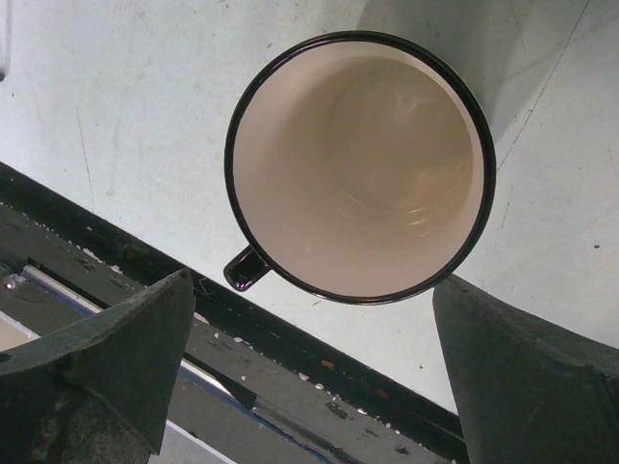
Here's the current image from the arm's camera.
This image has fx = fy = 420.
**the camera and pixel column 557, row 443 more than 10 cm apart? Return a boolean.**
False

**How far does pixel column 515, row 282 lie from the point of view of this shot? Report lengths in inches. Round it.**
Roughly 9 in

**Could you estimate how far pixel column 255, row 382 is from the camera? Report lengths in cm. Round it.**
Roughly 31 cm

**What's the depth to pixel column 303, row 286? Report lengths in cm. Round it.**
Roughly 15 cm

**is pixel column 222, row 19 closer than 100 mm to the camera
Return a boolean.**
False

